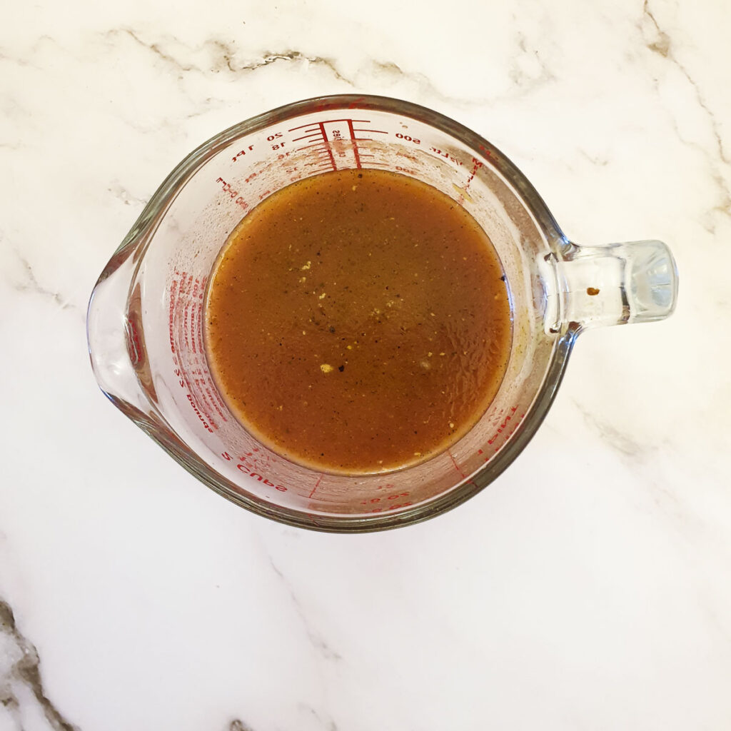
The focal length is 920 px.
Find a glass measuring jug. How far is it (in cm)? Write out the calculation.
Pixel: (293, 152)
Edge pixels: (91, 332), (674, 270)
Apparent size = sqrt((674 - 91)^2 + (332 - 270)^2) = 586 px
Actual size: about 18.4 cm
Depth = focal length * actual size / apparent size = 920 * 18.4 / 586 = 28.9 cm
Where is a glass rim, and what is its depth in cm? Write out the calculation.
Pixel: (523, 427)
Edge pixels: (311, 98), (392, 525)
Apparent size = sqrt((392 - 311)^2 + (525 - 98)^2) = 435 px
Actual size: about 13.0 cm
Depth = focal length * actual size / apparent size = 920 * 13.0 / 435 = 27.5 cm
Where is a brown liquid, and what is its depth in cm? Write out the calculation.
Pixel: (359, 321)
Edge pixels: (205, 328), (510, 314)
Apparent size = sqrt((510 - 205)^2 + (328 - 314)^2) = 305 px
Actual size: about 10.2 cm
Depth = focal length * actual size / apparent size = 920 * 10.2 / 305 = 30.8 cm
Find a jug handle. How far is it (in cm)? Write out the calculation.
Pixel: (609, 284)
Edge pixels: (546, 295), (676, 275)
Apparent size = sqrt((676 - 546)^2 + (295 - 275)^2) = 132 px
Actual size: about 3.8 cm
Depth = focal length * actual size / apparent size = 920 * 3.8 / 132 = 26.5 cm
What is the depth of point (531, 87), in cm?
33.6
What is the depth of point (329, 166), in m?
0.311
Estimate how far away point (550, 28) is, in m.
0.337
